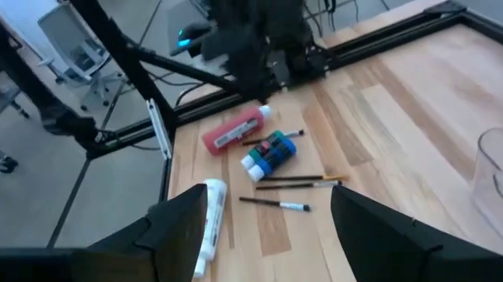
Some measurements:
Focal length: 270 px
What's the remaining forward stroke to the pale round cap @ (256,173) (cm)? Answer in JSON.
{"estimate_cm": 35.1}
